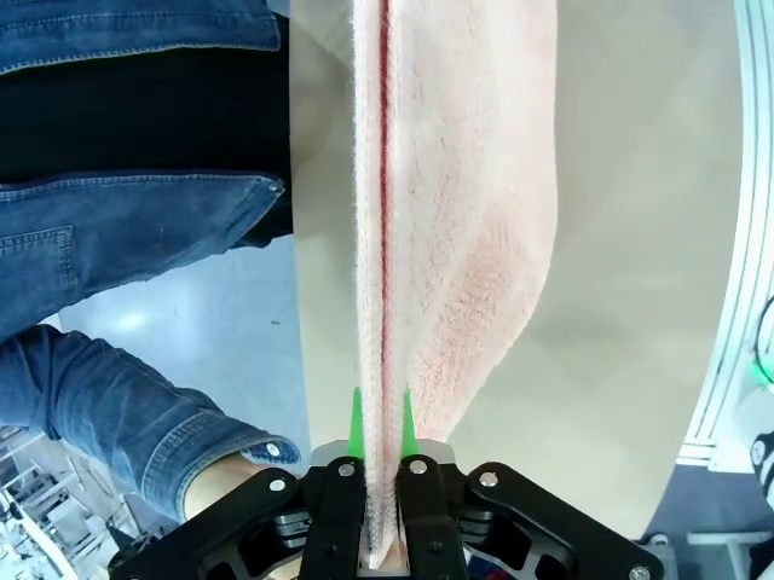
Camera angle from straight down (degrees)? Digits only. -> 27
